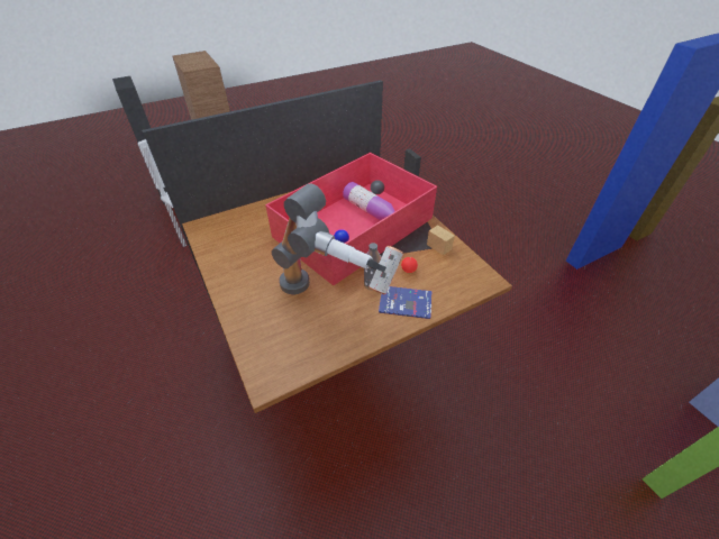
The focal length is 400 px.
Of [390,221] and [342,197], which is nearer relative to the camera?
[390,221]

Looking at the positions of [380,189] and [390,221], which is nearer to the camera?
[390,221]

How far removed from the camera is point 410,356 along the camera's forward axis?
7.803ft

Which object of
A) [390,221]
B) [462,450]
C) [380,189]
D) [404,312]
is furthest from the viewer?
[462,450]

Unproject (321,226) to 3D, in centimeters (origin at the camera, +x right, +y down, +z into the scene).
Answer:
(-11.1, -12.8, 118.5)

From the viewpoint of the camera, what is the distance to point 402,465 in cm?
194.4

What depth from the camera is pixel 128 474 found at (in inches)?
75.39

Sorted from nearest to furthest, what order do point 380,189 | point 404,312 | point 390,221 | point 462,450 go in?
point 404,312 → point 390,221 → point 380,189 → point 462,450

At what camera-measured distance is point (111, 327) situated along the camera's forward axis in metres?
2.530

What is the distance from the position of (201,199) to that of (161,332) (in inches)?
45.22

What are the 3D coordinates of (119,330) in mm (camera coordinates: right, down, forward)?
(-1503, 384, 2511)

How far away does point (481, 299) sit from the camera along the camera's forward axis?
58.34 inches

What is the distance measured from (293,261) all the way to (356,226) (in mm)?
478

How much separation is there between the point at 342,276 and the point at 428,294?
33.4cm

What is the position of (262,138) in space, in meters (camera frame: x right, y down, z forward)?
(-0.420, -0.566, 1.732)

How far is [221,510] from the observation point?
180.8 cm

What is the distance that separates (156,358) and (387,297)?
5.352 ft

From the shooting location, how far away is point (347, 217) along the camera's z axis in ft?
5.990

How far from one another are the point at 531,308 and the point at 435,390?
92.5 centimetres

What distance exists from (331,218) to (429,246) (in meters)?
0.461

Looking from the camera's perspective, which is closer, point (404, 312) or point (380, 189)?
point (404, 312)

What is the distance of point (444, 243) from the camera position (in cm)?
160.6

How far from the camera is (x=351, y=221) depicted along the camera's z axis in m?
1.802
